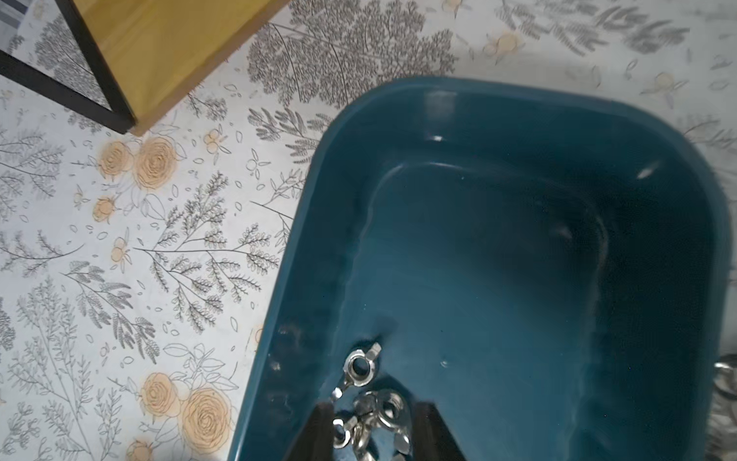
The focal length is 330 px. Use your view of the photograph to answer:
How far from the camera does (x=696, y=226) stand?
12.3 cm

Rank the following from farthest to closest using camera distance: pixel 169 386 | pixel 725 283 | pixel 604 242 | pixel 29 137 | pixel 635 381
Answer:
pixel 29 137
pixel 169 386
pixel 604 242
pixel 635 381
pixel 725 283

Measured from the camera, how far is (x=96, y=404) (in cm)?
23.8

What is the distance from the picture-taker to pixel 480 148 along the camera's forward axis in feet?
0.613

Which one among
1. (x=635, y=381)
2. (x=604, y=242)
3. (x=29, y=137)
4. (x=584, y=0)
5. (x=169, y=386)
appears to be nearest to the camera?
(x=635, y=381)

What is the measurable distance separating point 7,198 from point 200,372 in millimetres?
236

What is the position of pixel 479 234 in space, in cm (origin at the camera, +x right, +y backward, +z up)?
(6.6, -19.4, -0.3)

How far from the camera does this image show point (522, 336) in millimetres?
181

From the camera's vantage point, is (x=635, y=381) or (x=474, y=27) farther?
(x=474, y=27)

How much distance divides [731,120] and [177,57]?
0.358m

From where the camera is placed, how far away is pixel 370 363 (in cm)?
19.0

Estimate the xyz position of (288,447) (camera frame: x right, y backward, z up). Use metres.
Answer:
(-0.044, -0.181, -0.112)

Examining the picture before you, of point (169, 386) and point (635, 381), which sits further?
point (169, 386)

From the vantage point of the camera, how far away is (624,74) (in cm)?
19.1

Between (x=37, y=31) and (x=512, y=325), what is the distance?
1.520 ft

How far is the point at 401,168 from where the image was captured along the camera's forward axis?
0.688ft

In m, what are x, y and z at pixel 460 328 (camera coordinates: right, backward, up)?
(0.053, -0.188, -0.053)

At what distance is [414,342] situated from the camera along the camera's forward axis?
0.193 meters

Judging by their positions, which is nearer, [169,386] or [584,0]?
[584,0]

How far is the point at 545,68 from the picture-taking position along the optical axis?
20.2 cm

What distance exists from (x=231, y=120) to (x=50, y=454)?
26.5cm

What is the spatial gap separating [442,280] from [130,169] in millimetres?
251

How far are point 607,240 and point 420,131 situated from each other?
4.53 inches
